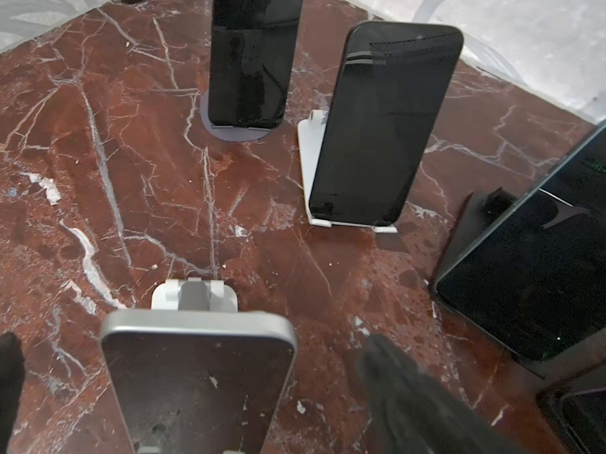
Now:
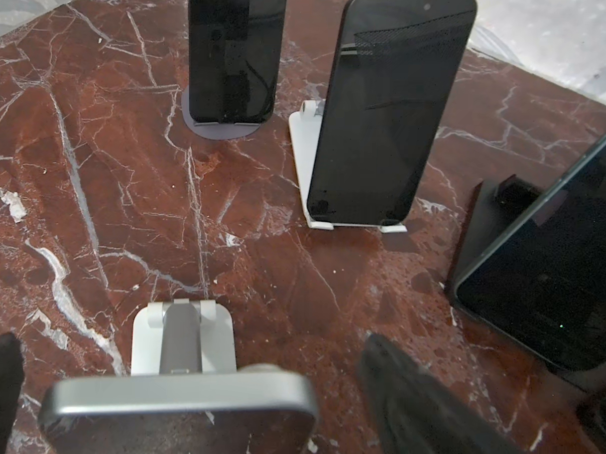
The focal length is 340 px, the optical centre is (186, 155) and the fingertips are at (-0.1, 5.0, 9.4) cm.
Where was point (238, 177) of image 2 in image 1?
[249, 176]
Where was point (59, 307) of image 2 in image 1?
[89, 279]
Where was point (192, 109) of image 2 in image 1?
[210, 112]
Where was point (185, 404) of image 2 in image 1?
[203, 330]
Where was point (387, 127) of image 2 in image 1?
[382, 138]
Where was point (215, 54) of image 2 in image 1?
[233, 63]
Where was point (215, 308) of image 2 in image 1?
[223, 288]
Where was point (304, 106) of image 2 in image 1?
[312, 114]
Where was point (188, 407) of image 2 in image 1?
[204, 332]
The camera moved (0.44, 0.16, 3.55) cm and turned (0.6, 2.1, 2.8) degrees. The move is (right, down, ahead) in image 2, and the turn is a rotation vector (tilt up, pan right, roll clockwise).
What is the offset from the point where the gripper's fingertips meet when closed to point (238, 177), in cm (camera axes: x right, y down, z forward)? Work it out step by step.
Match in image 1: (249, 176)
Lens distortion: small
Corrected for the turn = (249, 176) rotated by (-0.6, -2.1, -2.8) degrees = (237, 177)
Parallax in x = 237 - 238 = -1 px, too small to triangulate
Depth ≈ 30.0 cm
Right of the camera = (x - centre x) * depth / focal length = (238 - 186) * 30.0 / 340 = 4.6 cm
Down from the camera = (y - centre y) * depth / focal length = (177 - 155) * 30.0 / 340 = 1.9 cm
Offset = (right, down, depth) - fingertips = (4.6, 1.9, 30.0) - (-0.1, 5.0, 9.4) = (4.7, -3.1, 20.6) cm
Between the fingers? no
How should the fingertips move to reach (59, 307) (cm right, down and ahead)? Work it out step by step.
Match in image 1: (89, 279)
Lens distortion: small
Corrected for the turn = (89, 279) rotated by (-0.6, -2.1, -2.8) degrees = (81, 289)
Parallax in x = 81 - 59 = 22 px
Pixels from centre = 81 - 186 = -105 px
Depth = (focal length * move right - pixels from centre * move ahead) / parallax = (340 * 0.44 - (-105) * 3.55) / 22 = (149.6 - (-372.75)) / 22 = 522.35 / 22 = 23.7 cm
Right of the camera ≈ -8.9 cm
Down from the camera ≈ 10.0 cm
Offset = (right, down, depth) - fingertips = (-8.9, 10.0, 23.7) - (-0.1, 5.0, 9.4) = (-8.8, 5.0, 14.3) cm
Between the fingers? no
